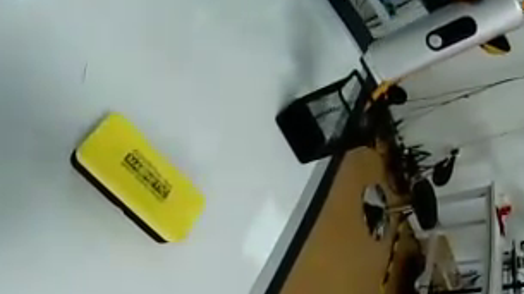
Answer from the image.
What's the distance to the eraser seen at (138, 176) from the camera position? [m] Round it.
Close to 0.27 m.

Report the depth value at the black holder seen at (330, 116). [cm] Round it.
Depth: 39 cm.

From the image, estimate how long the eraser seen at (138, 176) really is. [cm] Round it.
I make the eraser seen at (138, 176) about 11 cm.

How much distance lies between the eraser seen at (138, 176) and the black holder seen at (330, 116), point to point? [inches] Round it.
Estimated: 9 in.

